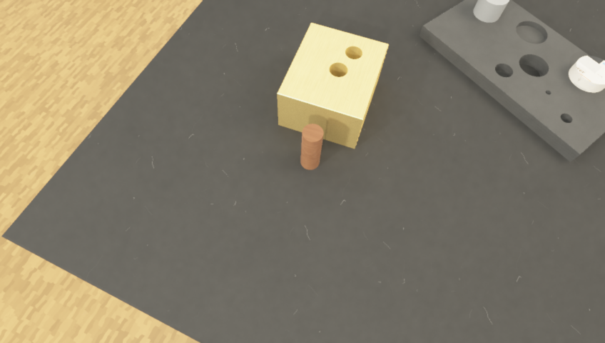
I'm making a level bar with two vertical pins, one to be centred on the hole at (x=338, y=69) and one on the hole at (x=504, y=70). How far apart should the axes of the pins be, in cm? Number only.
18.1
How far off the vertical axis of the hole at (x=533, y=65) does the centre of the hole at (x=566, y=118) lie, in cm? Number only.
6.8
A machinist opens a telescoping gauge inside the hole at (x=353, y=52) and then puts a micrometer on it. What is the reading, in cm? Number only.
1.6
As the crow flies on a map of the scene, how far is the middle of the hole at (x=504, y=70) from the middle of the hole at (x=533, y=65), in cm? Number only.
3.4
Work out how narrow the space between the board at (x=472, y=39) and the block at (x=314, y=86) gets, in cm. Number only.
7.9
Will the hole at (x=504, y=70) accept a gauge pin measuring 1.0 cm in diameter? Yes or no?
Yes
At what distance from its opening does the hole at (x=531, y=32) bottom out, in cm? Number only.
0.6
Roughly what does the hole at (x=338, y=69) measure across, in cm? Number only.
1.7
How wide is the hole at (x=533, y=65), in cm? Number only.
3.1
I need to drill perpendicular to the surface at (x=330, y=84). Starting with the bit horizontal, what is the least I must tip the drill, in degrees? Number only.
90
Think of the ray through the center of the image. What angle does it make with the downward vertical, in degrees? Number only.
27
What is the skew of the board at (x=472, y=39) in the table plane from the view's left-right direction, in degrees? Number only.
52
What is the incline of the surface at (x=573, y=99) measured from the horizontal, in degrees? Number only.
0
